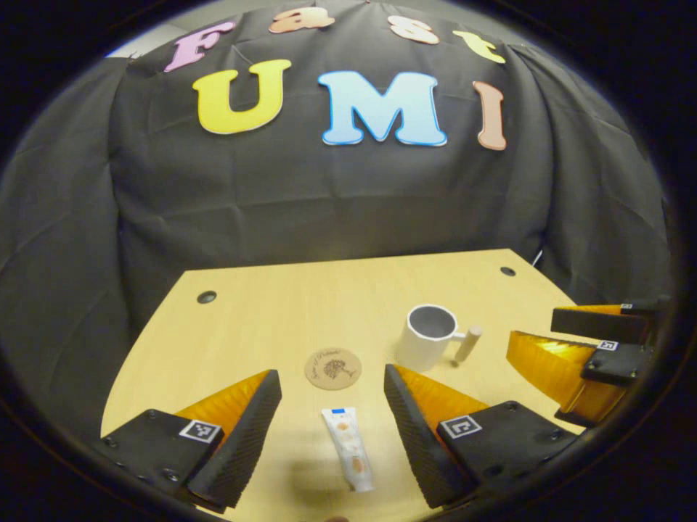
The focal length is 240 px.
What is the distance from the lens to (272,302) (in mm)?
499

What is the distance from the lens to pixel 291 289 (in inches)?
21.56

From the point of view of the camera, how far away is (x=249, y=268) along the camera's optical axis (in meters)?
0.63

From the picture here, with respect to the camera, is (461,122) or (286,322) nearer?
(286,322)

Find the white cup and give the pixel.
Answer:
(428, 338)

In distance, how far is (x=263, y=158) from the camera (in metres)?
0.67

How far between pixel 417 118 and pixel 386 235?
0.50 meters

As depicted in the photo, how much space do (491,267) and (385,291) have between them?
0.40 m

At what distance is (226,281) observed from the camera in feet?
1.85

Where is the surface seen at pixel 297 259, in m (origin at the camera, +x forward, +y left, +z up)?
(0.798, 0.179, 0.005)

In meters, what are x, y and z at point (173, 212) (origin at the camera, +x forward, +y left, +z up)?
(0.684, 0.657, 0.216)

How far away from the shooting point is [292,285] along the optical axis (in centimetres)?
56.4

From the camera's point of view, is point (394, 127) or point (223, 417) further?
point (394, 127)

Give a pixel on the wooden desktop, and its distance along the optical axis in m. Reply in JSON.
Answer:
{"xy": [300, 312], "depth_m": 0.475}

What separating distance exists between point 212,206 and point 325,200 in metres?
0.41

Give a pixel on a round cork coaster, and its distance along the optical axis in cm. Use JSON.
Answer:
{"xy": [332, 367], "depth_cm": 34.7}

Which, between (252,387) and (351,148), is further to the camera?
(351,148)

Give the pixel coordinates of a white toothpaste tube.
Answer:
(348, 448)

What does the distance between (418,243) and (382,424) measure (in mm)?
687

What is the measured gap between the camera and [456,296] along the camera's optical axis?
52.1cm

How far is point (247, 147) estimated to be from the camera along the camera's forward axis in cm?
65.0
